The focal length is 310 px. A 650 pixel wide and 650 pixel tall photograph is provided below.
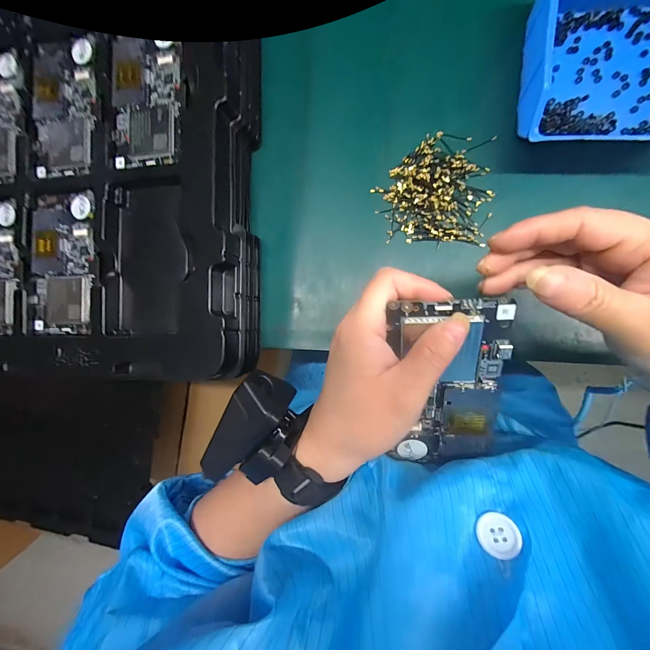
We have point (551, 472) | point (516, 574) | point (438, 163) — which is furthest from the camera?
point (438, 163)

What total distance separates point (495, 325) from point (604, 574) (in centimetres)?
12.1

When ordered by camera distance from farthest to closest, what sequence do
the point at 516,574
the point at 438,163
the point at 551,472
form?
the point at 438,163 > the point at 551,472 > the point at 516,574

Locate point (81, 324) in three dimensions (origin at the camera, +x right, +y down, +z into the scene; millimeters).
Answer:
(-215, 0, 275)

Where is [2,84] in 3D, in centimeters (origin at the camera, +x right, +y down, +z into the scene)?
(-30.8, -23.0, 29.7)

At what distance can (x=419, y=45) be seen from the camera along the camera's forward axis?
273mm

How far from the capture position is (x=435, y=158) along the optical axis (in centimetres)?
26.2

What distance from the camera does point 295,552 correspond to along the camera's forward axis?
0.166 metres

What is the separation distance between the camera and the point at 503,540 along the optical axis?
0.154 meters

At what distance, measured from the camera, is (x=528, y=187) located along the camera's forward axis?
0.816 feet

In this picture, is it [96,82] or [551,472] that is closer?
[551,472]

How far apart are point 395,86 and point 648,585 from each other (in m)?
0.356

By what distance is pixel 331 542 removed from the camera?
0.163 metres

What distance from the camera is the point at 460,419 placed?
195 millimetres

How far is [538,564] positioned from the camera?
0.490 feet

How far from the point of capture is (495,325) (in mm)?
165

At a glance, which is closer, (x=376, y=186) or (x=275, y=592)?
(x=275, y=592)

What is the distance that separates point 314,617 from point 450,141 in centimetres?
33.1

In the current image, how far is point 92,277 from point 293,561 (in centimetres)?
27.7

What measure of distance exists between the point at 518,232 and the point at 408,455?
0.156m

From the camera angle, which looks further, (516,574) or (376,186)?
(376,186)

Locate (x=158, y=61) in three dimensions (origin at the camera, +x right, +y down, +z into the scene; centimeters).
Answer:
(-14.2, -22.5, 26.6)

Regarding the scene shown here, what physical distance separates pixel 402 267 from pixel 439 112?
0.443 feet
